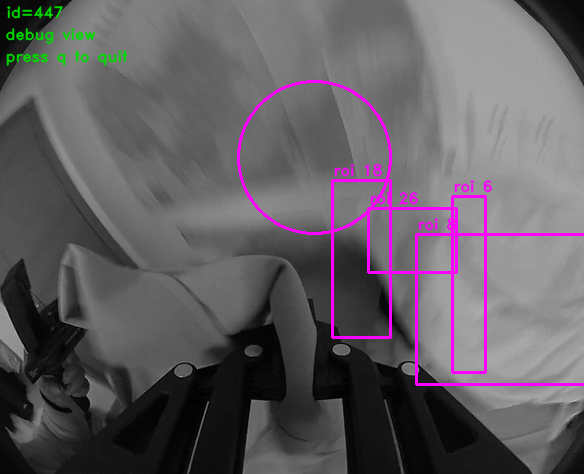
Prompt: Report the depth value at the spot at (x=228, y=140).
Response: About 33.6 cm.

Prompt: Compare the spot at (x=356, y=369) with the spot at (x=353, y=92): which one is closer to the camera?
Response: The spot at (x=356, y=369), it seems.

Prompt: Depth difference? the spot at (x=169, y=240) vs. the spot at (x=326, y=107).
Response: Depth difference is 49.1 cm.

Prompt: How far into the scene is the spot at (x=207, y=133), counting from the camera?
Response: Roughly 33.9 cm from the viewpoint.

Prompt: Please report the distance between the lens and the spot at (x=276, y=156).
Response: 33.1 cm, roughly.

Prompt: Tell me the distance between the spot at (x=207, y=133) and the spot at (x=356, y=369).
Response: Roughly 40.7 cm.

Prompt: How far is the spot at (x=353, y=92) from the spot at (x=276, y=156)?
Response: Around 16.0 cm.

